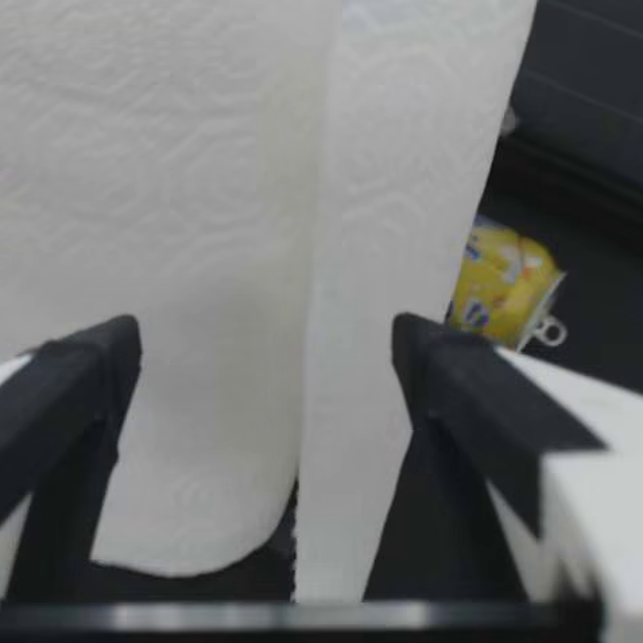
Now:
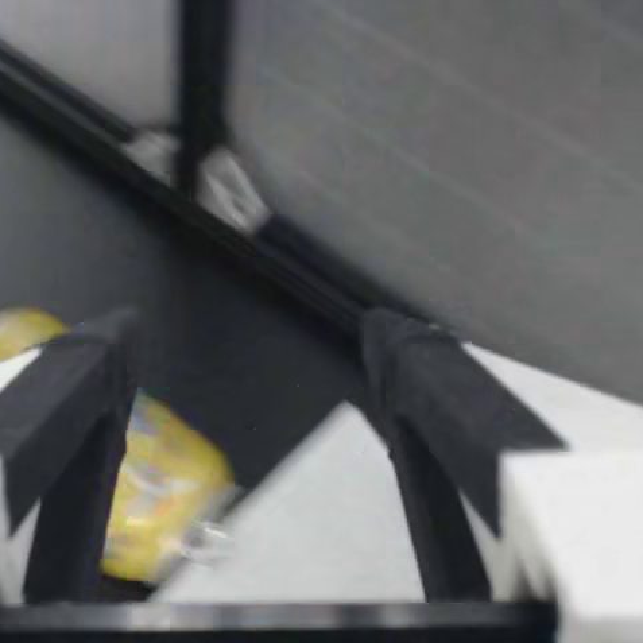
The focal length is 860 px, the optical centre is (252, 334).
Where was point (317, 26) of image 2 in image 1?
out of view
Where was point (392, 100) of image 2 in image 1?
out of view
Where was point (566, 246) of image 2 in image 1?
out of view
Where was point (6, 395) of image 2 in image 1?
on the gripper
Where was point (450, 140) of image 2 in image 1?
out of view
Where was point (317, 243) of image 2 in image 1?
[556, 144]
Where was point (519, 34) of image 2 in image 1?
out of view
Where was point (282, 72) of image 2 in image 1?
out of view
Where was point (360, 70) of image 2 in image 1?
out of view
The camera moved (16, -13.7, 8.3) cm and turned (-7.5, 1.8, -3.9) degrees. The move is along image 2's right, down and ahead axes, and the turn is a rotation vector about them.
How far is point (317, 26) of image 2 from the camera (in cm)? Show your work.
Match in image 1: out of view, so can't triangulate
Estimated depth ≈ 37.4 cm
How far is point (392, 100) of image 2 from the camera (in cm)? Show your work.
Match in image 1: out of view, so can't triangulate
Estimated depth ≈ 37.6 cm
